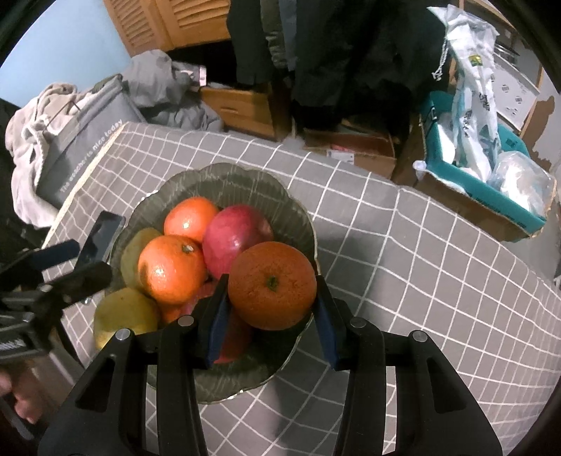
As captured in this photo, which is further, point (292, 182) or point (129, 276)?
point (292, 182)

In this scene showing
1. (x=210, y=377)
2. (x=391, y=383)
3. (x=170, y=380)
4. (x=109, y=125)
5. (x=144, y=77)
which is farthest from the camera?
(x=144, y=77)

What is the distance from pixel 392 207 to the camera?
20.3cm

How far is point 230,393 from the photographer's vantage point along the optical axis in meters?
0.13

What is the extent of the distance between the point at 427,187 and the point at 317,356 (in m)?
0.35

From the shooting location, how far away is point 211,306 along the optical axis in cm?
8.7

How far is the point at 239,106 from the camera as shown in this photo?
0.69m

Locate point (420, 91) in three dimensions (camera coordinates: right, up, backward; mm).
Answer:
(312, 284, -305)

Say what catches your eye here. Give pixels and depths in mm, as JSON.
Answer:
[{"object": "coats", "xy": [315, 46], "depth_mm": 279}, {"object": "cloth", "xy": [403, 266], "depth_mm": 181}, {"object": "bowl", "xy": [224, 182], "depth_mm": 264}]

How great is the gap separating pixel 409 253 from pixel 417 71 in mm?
372

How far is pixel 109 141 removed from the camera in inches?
14.79

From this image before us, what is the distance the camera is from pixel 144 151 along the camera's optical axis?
1.119ft

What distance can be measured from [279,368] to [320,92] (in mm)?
451

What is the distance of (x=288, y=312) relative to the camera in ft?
0.29

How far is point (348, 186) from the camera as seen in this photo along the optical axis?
22.8cm

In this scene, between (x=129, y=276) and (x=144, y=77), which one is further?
(x=144, y=77)

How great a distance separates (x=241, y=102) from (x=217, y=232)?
0.68 meters

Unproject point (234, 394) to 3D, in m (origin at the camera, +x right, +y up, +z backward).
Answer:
(-0.027, -0.125, -0.124)
